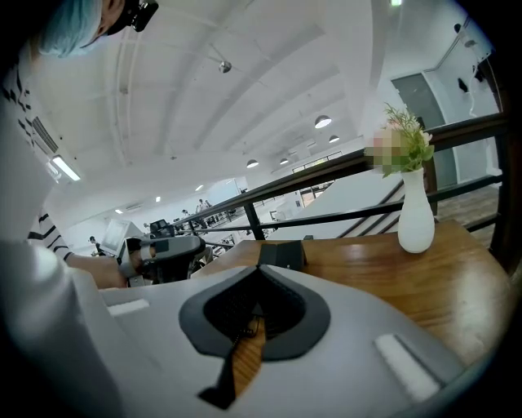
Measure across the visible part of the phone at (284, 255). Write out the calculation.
Actual size ≈ 12.9 cm
Edge pixels: (259, 255), (304, 255)
Size in the image = 304 - 259 = 45 px
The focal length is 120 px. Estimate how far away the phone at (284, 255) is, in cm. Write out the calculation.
Distance from the camera = focal length × actual size / size in the image = 120 × 12.9 / 45 = 34.4 cm
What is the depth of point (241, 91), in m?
2.585
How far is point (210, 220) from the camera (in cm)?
558.8
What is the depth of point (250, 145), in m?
5.195
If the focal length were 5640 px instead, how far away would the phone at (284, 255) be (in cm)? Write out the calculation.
Distance from the camera = focal length × actual size / size in the image = 5640 × 12.9 / 45 = 1616.8 cm
